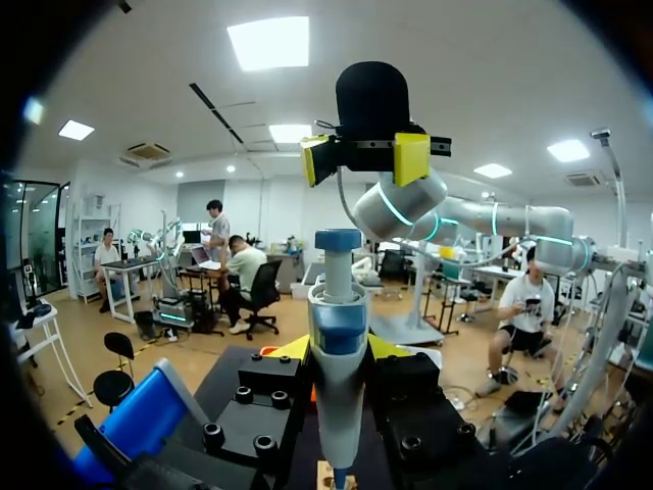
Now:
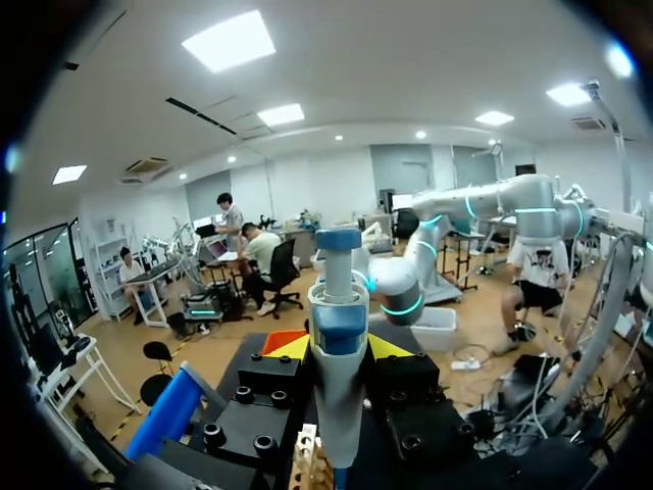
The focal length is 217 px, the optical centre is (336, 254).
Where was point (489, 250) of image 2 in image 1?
[471, 298]
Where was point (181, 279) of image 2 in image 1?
[155, 278]
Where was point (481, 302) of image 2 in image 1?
[462, 347]
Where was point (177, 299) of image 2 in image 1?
[148, 298]
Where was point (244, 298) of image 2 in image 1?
[217, 313]
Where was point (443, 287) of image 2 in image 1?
[425, 329]
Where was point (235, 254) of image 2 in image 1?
[217, 264]
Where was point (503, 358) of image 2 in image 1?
[487, 399]
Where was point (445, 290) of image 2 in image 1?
[427, 332]
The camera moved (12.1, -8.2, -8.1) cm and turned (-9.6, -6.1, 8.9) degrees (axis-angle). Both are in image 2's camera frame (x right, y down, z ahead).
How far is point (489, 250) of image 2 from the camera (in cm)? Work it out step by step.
Same point in image 1: (471, 298)
Lens distortion: too large to triangulate
Estimated depth ~ 291.7 cm
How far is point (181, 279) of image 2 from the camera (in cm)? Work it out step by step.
Same point in image 1: (155, 278)
Lens distortion: too large to triangulate
Estimated depth ~ 441.1 cm
